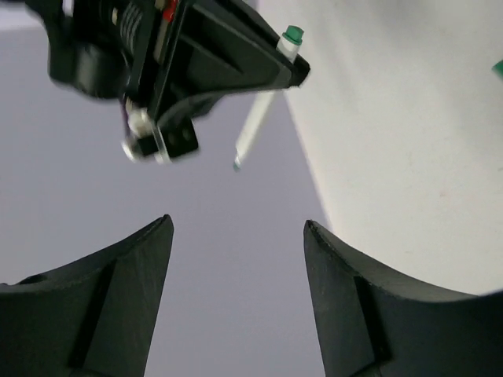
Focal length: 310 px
fingertips to the white pen at pixel (291, 41) along approach axis (inches):
3.7
L/R of the white pen at pixel (291, 41) w.r.t. gripper:
right
